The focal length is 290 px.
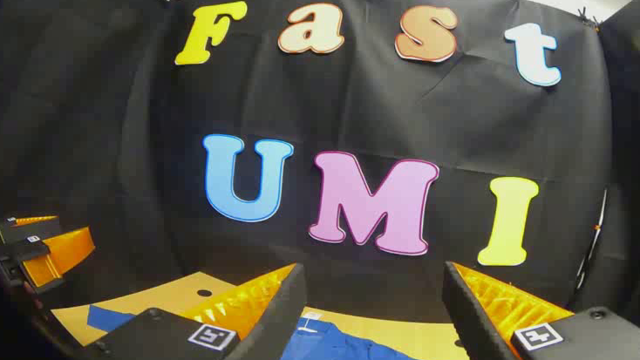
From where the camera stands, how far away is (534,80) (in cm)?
65.6

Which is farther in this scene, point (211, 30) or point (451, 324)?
point (211, 30)

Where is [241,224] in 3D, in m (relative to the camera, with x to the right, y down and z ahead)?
(-0.264, 0.170, 0.895)

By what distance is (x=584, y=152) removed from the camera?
1.959ft

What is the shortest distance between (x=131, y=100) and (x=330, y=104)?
2.584 ft

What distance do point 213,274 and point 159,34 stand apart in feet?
3.594

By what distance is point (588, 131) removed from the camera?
1.942ft

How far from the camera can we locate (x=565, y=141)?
2.035 feet

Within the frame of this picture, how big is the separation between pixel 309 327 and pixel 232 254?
0.385m

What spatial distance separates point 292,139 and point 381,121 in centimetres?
27.6

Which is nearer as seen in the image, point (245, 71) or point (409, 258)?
point (409, 258)

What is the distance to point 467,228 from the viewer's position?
69.9 cm

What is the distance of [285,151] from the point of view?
84.5 centimetres

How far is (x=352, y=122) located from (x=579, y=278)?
3.297 feet

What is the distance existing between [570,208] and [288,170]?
0.912 m

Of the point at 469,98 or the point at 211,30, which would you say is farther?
the point at 211,30

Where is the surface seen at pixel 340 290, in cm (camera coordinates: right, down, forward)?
(5.1, 40.4, 83.2)

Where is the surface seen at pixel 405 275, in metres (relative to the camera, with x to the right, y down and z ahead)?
(0.241, 0.331, 0.760)

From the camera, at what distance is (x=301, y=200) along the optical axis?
835 millimetres

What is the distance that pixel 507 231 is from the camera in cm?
66.6

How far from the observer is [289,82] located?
85.7 centimetres
